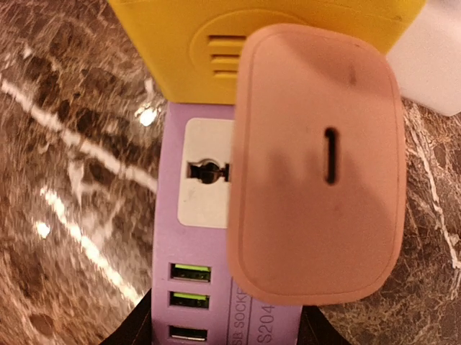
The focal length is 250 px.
After swapping the positions of the pink plug at (317, 165) and the purple strip at (199, 248) in an editor, which side of the pink plug at (317, 165) is the purple strip at (199, 248) on, left or right?
[1] right [2] left
[1]
Starting at the purple strip at (199, 248) in the picture, which direction, right or left, leads horizontally to the pink plug at (317, 165)?
[1] right [2] left
[1]
First claim: the purple strip at (199, 248) is nearer the camera than the pink plug at (317, 165). Second claim: the pink plug at (317, 165) is nearer the camera than the purple strip at (199, 248). Which is false, the second claim or the first claim?
[1] the second claim [2] the first claim
[2]
Which of the pink plug at (317, 165) or the purple strip at (199, 248) sits with a smaller gap to the image's lower border?
[1] the purple strip [2] the pink plug
[1]
Which of the purple strip at (199, 248) or the pink plug at (317, 165) has the larger y coordinate if y increases downward in the image?
[1] the purple strip [2] the pink plug
[1]
